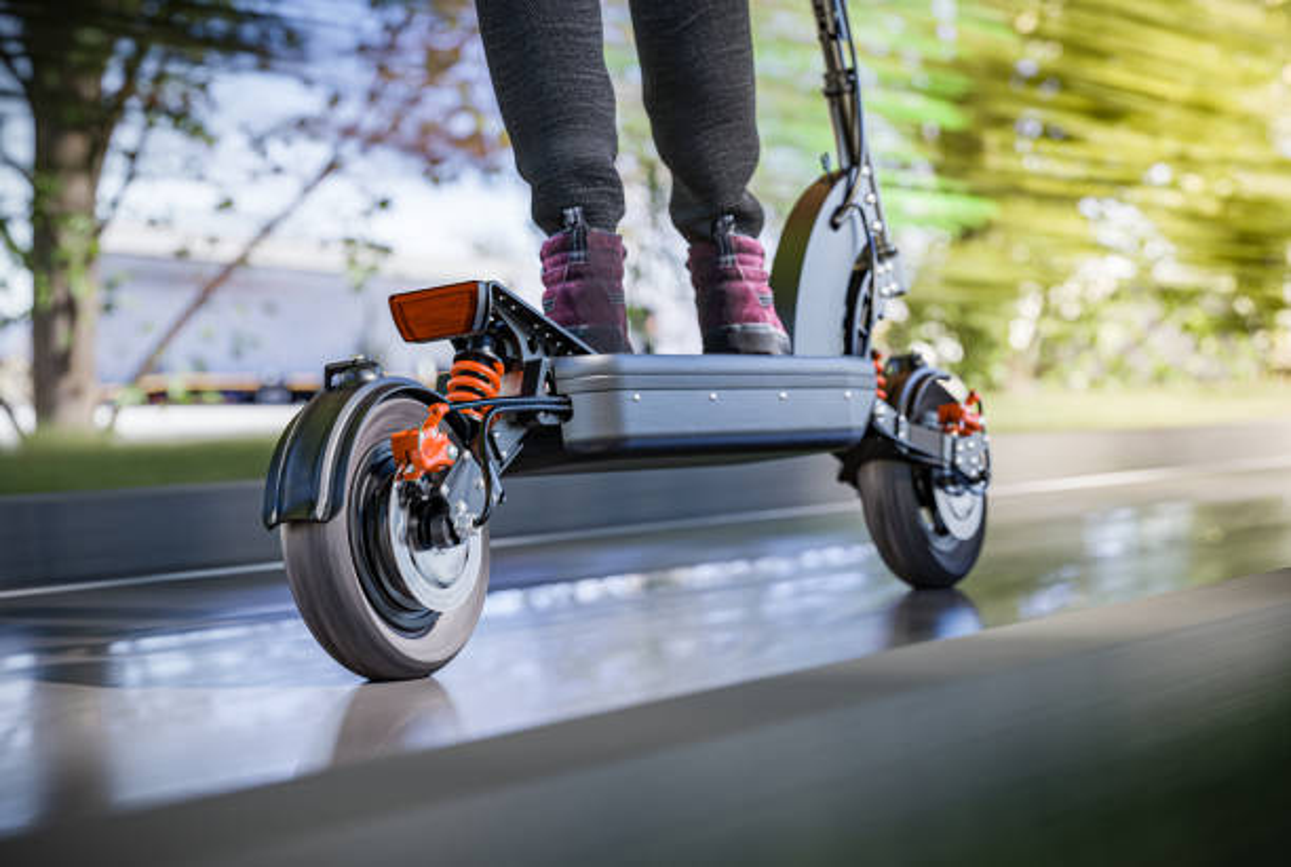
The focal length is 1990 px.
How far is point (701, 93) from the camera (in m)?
2.111
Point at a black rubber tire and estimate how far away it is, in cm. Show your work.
Position in the image: (344, 587)
Opposite edges: (363, 418), (389, 680)
Span in pixels = √((389 - 363)² + (680 - 418)²) = 263 px
Actual span ≈ 23.6 cm
Depth = focal length × actual span / span in pixels = 1990 × 23.6 / 263 = 178.6 cm
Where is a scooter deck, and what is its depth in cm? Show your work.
Position in the image: (703, 410)
Opposite edges: (526, 444), (872, 397)
Span in pixels = √((872 - 526)² + (444 - 397)²) = 349 px
Actual span ≈ 35.5 cm
Depth = focal length × actual span / span in pixels = 1990 × 35.5 / 349 = 202.4 cm
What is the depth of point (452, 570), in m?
1.873
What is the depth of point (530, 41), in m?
1.916
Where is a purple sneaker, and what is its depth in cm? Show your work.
Position in the image: (585, 283)
Opposite edges: (566, 209), (604, 351)
Span in pixels = √((604 - 566)² + (351 - 209)²) = 147 px
Actual span ≈ 14.7 cm
Depth = focal length × actual span / span in pixels = 1990 × 14.7 / 147 = 199.0 cm
